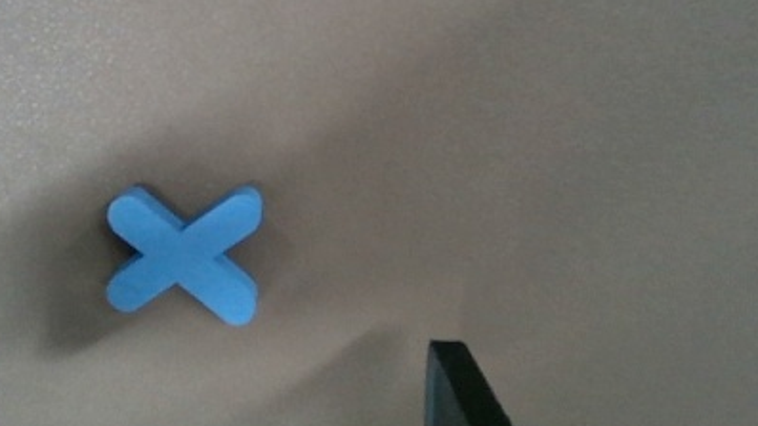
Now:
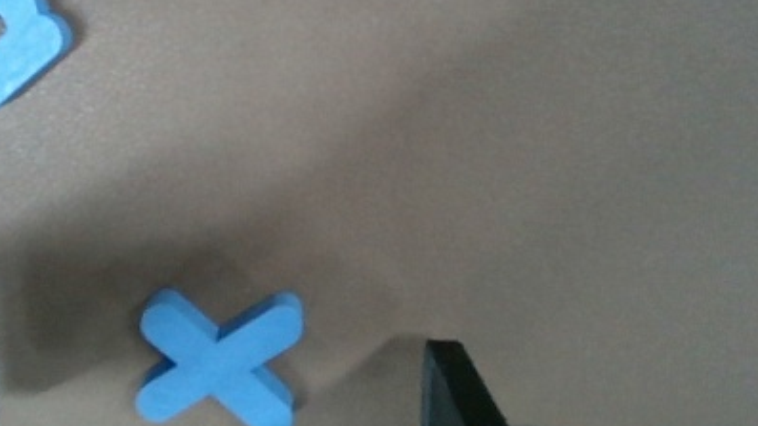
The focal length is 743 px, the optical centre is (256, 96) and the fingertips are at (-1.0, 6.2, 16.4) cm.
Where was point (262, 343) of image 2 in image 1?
[223, 231]
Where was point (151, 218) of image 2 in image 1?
[117, 119]
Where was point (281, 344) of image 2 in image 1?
[241, 231]
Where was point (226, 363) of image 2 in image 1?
[190, 252]
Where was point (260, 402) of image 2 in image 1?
[224, 289]
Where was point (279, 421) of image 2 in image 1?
[243, 307]
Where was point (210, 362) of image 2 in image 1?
[175, 251]
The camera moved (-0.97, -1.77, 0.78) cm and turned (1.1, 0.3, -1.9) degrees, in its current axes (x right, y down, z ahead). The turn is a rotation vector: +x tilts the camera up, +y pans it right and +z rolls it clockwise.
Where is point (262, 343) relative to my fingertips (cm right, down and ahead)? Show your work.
Match in image 1: (223, 231)
Lens distortion: small
Corrected for the turn = (223, 231) rotated by (-1.1, -0.3, 1.9) degrees = (214, 245)
Shift in y = 245 − 343 = -98 px
Pixels from centre = 245 − 96 = 149 px
Depth = (focal length × move down − pixels from centre × move ahead) ÷ shift = (743 × (-1.77) − 149 × 0.78) ÷ (-98) = (-1315.11 − 116.22) ÷ (-98) = -1431.33 ÷ (-98) = 14.6 cm
Right of the camera = (x − centre x) × depth ÷ focal length = (262 − 256) × 14.6 ÷ 743 = 0.1 cm
Down from the camera = (y − centre y) × depth ÷ focal length = (343 − 96) × 14.6 ÷ 743 = 4.9 cm
Offset = (right, down, depth) − fingertips = (0.1, 4.9, 14.6) − (-1.0, 6.2, 16.4) = (1.1, -1.3, -1.8) cm
If I closed now, would that point be between the fingertips? maybe
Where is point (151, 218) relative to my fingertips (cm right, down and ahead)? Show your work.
Match in image 1: (117, 119)
Lens distortion: small
Corrected for the turn = (117, 119) rotated by (-1.1, -0.3, 1.9) degrees = (112, 129)
Shift in y = 129 − 218 = -89 px
Pixels from centre = 129 − 96 = 33 px
Depth = (focal length × move down − pixels from centre × move ahead) ÷ shift = (743 × (-1.77) − 33 × 0.78) ÷ (-89) = (-1315.11 − 25.74) ÷ (-89) = -1340.85 ÷ (-89) = 15.1 cm
Right of the camera = (x − centre x) × depth ÷ focal length = (151 − 256) × 15.1 ÷ 743 = -2.1 cm
Down from the camera = (y − centre y) × depth ÷ focal length = (218 − 96) × 15.1 ÷ 743 = 2.5 cm
Offset = (right, down, depth) − fingertips = (-2.1, 2.5, 15.1) − (-1.0, 6.2, 16.4) = (-1.1, -3.7, -1.3) cm
If I closed now, would that point be between the fingertips? no
